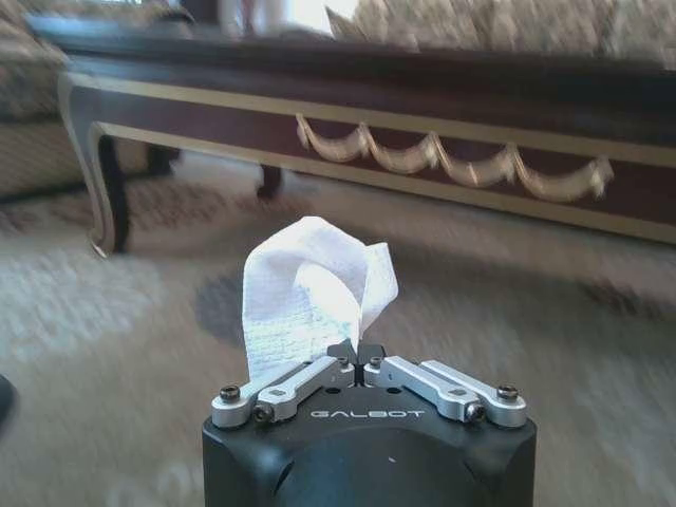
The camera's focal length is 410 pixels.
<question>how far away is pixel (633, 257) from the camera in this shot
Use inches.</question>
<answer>56.2 inches</answer>
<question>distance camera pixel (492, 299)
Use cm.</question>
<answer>101.8 centimetres</answer>
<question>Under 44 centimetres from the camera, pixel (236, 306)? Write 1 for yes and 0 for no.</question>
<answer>0</answer>
